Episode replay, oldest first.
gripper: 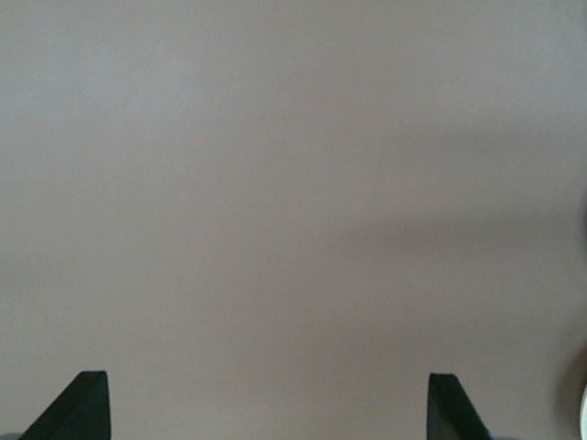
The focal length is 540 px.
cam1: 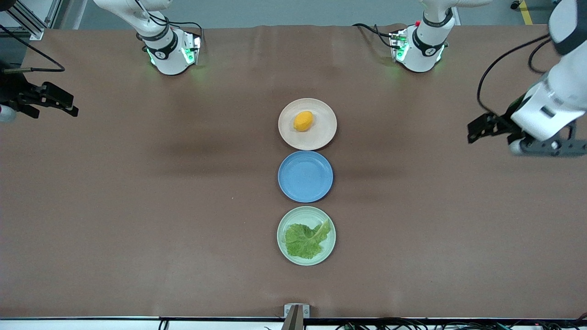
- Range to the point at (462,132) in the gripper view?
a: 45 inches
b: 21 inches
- b
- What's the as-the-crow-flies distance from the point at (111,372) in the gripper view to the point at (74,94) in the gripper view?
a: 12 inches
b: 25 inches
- a
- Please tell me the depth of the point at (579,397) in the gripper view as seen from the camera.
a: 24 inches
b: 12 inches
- a
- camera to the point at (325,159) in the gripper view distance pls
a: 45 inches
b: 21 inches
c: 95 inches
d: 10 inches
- b
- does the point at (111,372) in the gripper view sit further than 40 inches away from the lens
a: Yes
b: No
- b
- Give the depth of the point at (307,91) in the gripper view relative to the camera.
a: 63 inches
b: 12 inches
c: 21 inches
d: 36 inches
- c
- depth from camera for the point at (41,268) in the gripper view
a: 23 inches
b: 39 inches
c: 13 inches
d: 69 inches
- a
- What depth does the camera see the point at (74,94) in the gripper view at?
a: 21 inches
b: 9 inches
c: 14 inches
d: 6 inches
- a
